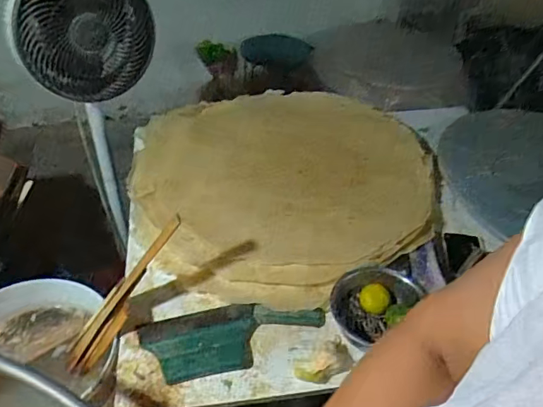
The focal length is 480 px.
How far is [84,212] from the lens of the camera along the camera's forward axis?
1.471 metres

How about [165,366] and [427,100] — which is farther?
[427,100]

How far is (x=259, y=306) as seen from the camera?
842mm

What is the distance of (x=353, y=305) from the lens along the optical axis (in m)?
0.839

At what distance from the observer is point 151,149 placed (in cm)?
106.6

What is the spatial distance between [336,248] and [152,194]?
395 mm

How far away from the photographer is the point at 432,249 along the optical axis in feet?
3.050

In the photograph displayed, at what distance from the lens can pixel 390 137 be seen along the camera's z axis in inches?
47.85

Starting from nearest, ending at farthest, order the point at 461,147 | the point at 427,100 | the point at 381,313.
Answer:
the point at 381,313 < the point at 461,147 < the point at 427,100

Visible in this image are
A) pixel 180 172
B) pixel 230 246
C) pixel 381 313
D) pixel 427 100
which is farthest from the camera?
pixel 427 100

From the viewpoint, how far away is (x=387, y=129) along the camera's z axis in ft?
4.031

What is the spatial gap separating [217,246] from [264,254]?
0.097 metres

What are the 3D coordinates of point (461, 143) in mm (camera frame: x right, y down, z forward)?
(489, -154, 1239)

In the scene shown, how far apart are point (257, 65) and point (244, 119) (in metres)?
1.142

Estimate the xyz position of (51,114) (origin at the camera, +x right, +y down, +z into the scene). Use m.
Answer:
(-1.124, -0.455, 2.453)

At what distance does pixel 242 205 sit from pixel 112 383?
41.8 cm

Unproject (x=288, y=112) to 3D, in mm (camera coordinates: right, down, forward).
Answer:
(44, -233, 1226)

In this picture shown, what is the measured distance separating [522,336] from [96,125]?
121.8 cm

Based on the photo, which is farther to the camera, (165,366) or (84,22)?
(84,22)

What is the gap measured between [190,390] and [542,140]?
40.54 inches

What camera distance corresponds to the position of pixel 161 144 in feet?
3.555

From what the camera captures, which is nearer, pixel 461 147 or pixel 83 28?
pixel 83 28

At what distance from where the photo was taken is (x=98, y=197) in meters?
1.491
